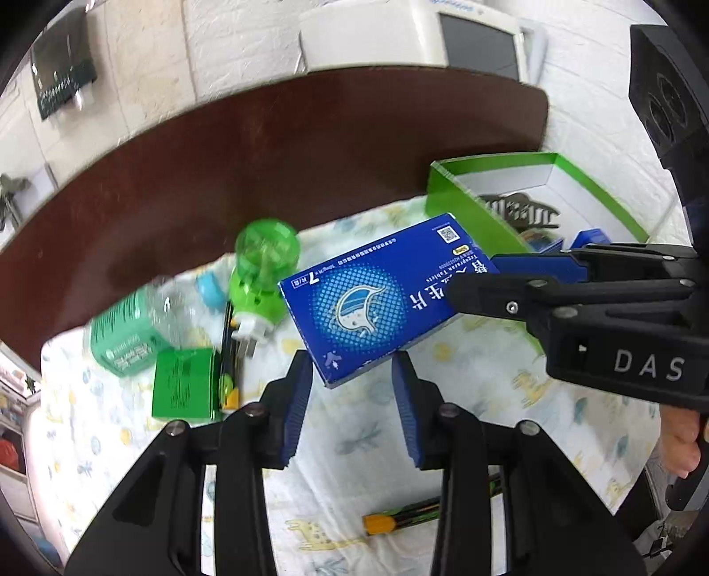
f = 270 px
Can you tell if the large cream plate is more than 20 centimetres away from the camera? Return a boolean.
Not found.
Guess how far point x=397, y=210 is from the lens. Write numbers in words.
Twenty-eight centimetres.
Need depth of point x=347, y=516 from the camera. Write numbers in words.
Thirteen centimetres.
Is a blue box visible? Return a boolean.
True
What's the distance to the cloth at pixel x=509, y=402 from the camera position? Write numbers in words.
Seventeen centimetres.
